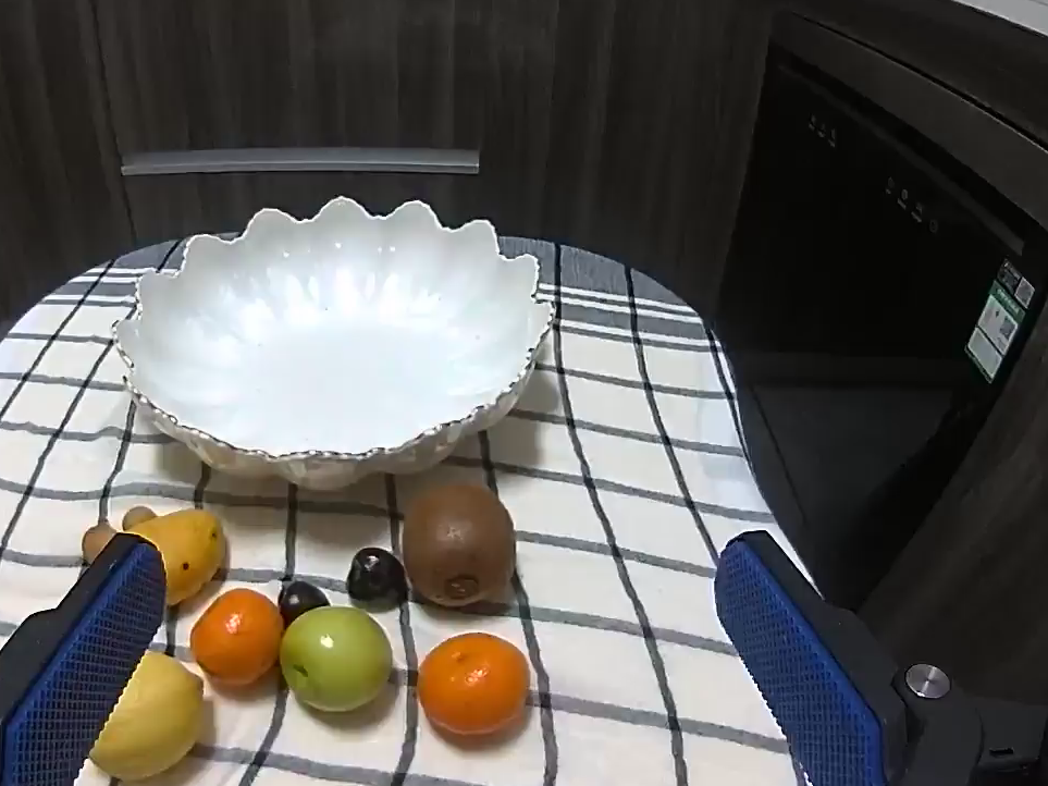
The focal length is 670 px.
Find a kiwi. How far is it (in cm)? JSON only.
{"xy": [457, 538], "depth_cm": 30.2}
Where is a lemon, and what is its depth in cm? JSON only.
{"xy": [148, 735], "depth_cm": 21.4}
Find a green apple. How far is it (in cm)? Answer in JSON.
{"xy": [335, 656], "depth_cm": 25.3}
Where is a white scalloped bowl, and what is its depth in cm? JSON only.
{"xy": [335, 346], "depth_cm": 48.5}
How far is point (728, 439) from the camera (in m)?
0.41
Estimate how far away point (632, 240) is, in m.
1.02
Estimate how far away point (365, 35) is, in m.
0.86
